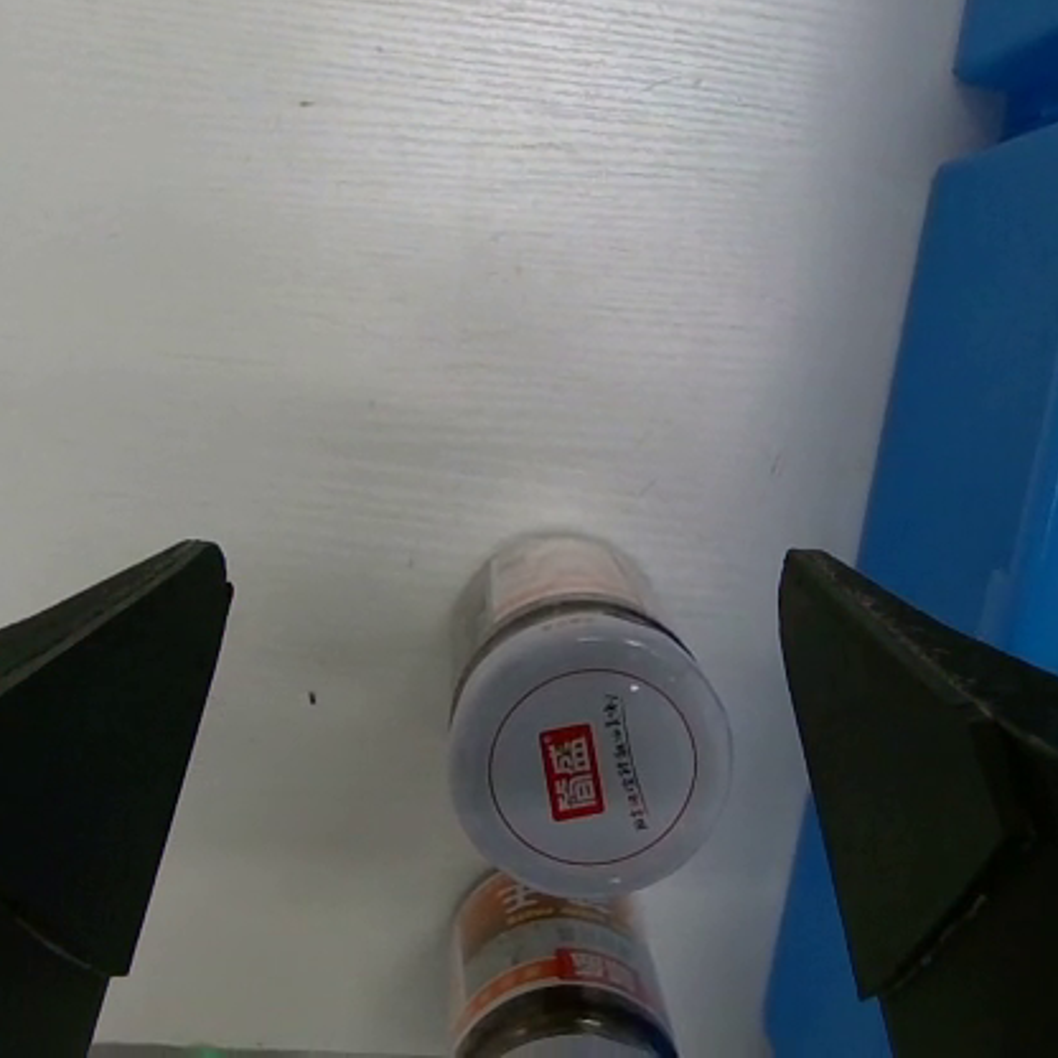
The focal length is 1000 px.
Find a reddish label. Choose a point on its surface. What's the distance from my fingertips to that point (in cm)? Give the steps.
Where the fingertips would meet: pixel (496, 569), depth ≈ 14.9 cm
Reddish label: pixel (565, 746), depth ≈ 20.8 cm
Ahead = object depth - fingertip depth = 20.8 - 14.9 = 5.9 cm
Right of the fingertips ≈ 1.2 cm
Down from the fingertips ≈ 4.4 cm
Distance = sqrt(ahead^2 + right^2 + down^2) = sqrt(5.9^2 + 1.2^2 + 4.4^2) = 7.5 cm
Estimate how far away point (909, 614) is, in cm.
11.3
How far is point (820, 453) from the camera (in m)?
0.300
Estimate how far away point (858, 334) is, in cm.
29.6
